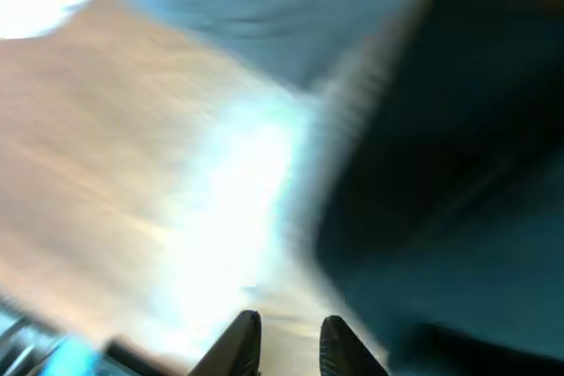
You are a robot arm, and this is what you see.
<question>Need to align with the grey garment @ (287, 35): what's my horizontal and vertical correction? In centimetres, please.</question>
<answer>0.2 cm left / 6.8 cm up</answer>
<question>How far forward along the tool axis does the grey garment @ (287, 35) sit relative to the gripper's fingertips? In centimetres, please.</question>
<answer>9.0 cm</answer>
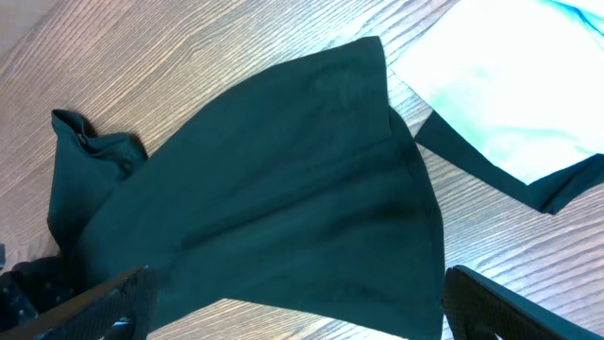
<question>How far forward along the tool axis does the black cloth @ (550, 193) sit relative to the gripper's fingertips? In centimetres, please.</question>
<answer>18.7 cm</answer>
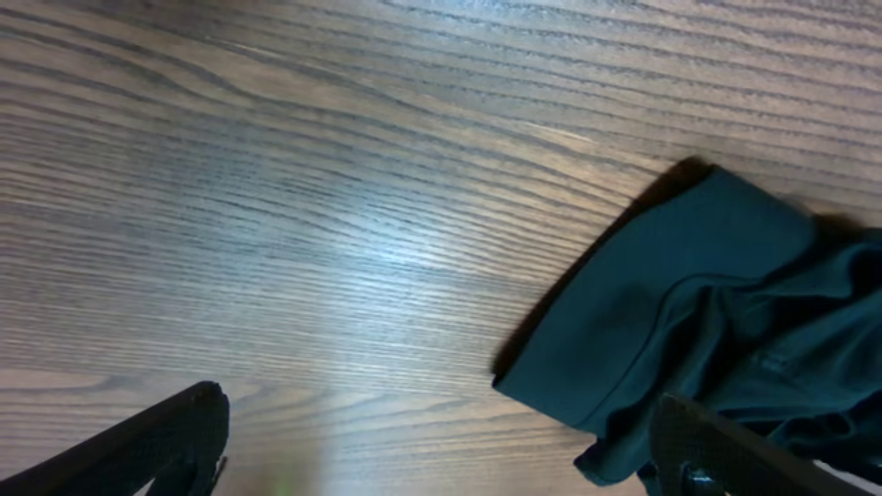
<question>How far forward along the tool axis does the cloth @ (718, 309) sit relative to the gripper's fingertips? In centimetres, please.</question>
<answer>11.6 cm</answer>
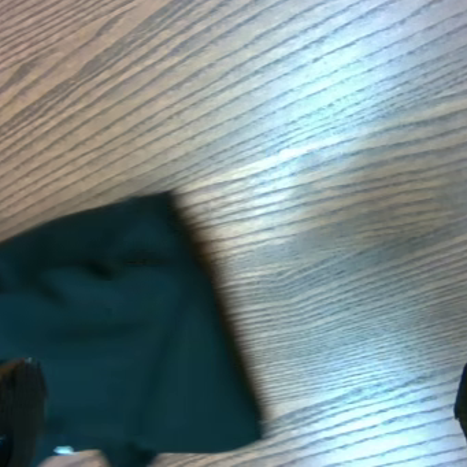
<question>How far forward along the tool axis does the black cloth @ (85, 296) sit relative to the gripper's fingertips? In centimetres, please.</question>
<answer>18.3 cm</answer>
